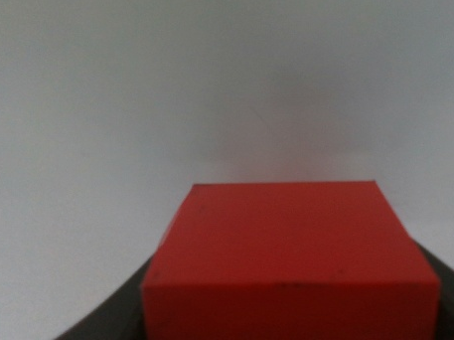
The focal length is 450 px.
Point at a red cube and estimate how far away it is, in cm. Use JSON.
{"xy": [289, 262], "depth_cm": 8.4}
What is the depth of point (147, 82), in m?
0.14
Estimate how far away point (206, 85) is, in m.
0.14
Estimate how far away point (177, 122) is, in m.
0.14
